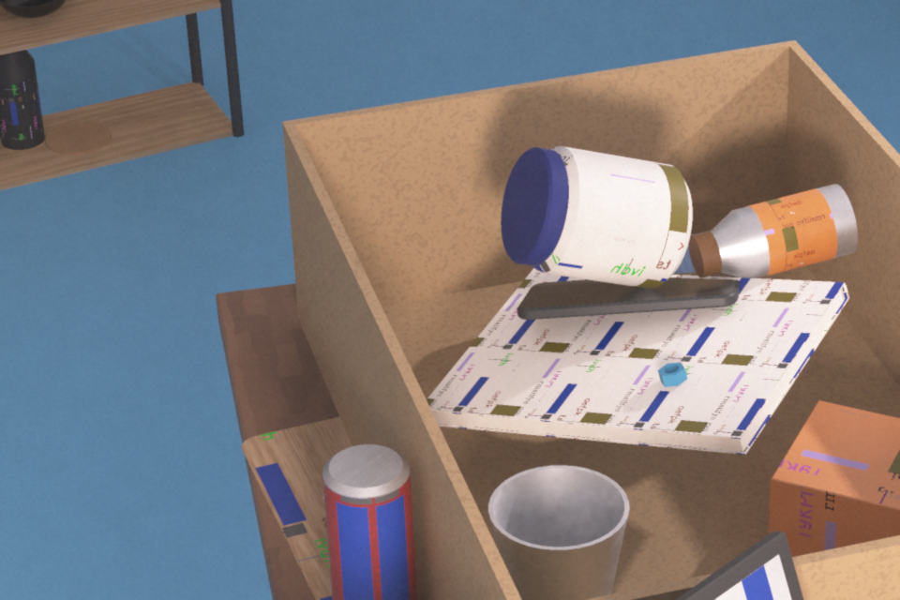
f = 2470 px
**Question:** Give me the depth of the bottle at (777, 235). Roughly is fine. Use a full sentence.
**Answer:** The bottle at (777, 235) is at a depth of 1.7 meters.

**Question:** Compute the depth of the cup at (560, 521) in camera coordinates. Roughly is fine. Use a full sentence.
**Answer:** The cup at (560, 521) appears at a camera distance of 1.6 meters.

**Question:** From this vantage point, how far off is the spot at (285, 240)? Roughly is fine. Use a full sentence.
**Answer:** The spot at (285, 240) has a depth from the camera of 3.3 meters.

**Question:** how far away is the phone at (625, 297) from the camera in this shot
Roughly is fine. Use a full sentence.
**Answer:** From the lens, the phone at (625, 297) is about 1.7 meters away.

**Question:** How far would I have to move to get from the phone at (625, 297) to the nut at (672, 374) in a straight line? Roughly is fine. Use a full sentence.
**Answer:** The distance of the phone at (625, 297) from the nut at (672, 374) is about 0.1 meters.

